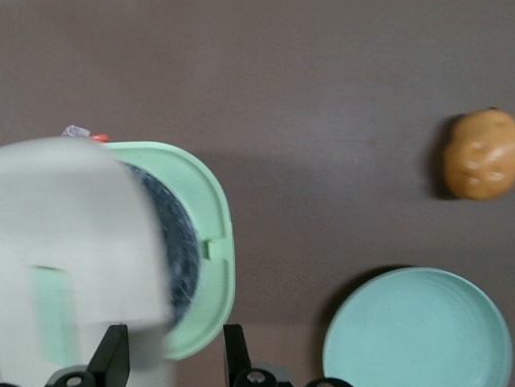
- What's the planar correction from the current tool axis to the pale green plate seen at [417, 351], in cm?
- Move the gripper 24.6 centimeters to the right and 15.0 centimeters down.
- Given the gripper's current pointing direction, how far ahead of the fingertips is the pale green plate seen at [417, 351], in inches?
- I'd say 10.2 inches.
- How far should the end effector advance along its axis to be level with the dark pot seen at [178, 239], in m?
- Approx. 0.104 meters.
